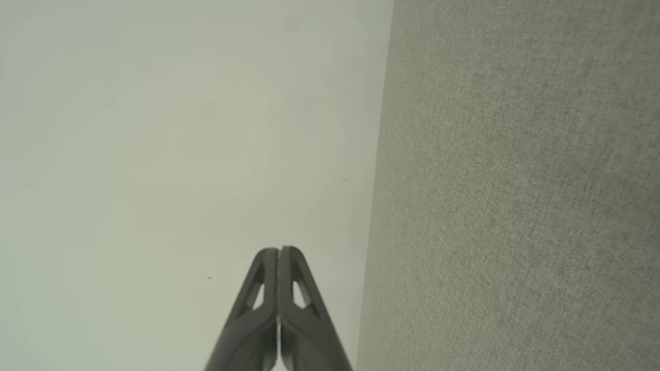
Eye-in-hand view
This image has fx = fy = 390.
Measured from the camera, the spot at (513,42) is twenty-two centimetres away.
For the spot at (428,354) versus the spot at (632,320), closer to the camera is the spot at (632,320).
Of the spot at (395,272) and the spot at (508,250), the one sitting further away is the spot at (395,272).
Measured point to point, the spot at (632,320) and the spot at (420,33) are twenty-six centimetres apart.
Between the spot at (533,147) and the spot at (420,33), the one lying at greater depth is the spot at (420,33).
